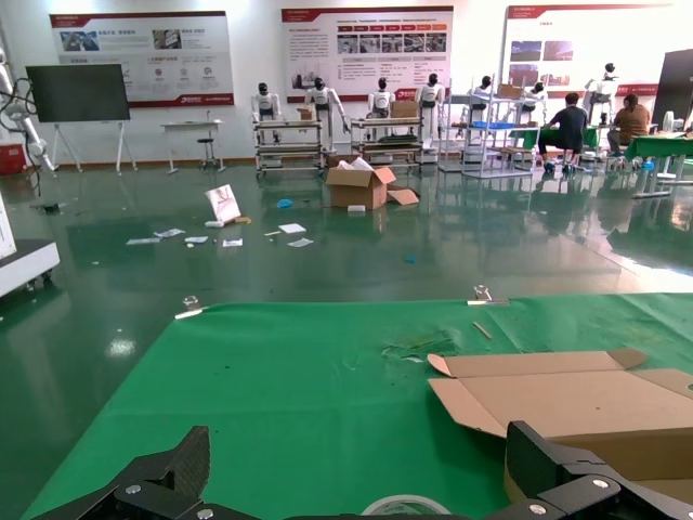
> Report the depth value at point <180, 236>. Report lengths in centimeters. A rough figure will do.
344 cm
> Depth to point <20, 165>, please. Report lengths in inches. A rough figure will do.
217 in
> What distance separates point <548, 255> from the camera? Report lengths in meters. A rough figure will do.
3.04 m
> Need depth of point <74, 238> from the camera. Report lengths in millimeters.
3404 mm
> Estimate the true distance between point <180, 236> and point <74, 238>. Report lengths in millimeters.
854 mm
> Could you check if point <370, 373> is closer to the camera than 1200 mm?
yes
